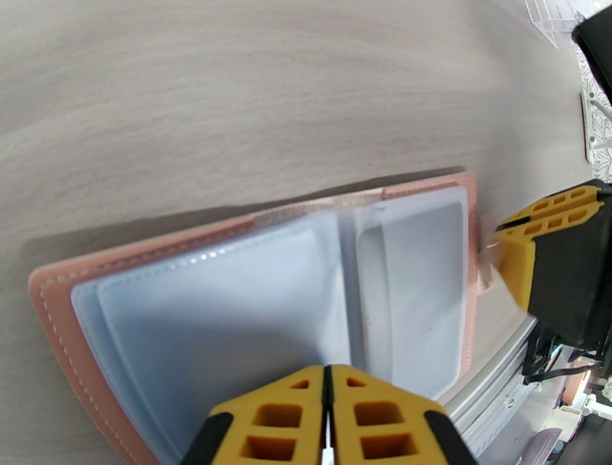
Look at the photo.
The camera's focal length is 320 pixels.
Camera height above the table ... 8 cm.
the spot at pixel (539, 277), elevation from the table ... 4 cm.
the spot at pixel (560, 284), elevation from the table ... 5 cm.
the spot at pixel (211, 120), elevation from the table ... 0 cm.
